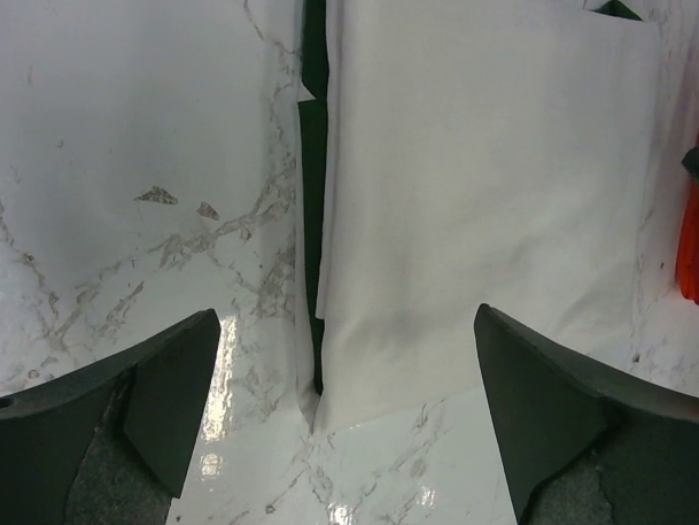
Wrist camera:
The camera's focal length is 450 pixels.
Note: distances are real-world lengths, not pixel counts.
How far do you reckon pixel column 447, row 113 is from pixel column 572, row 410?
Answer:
I get 15.5 centimeters.
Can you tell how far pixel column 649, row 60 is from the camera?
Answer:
I'd say 28.2 centimeters.
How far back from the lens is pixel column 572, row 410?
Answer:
Somewhere near 8.5 centimeters.
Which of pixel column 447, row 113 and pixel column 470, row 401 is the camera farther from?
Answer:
Looks like pixel column 470, row 401.
